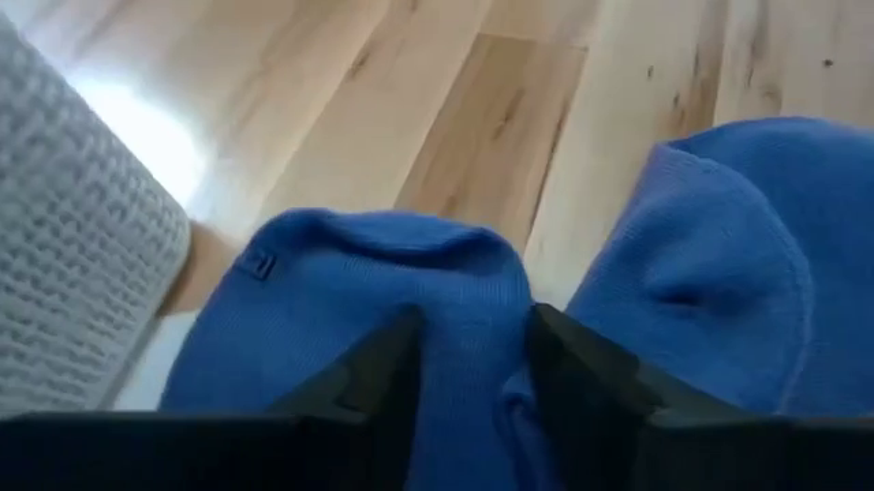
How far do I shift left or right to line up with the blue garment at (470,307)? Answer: Left 0.3 centimeters.
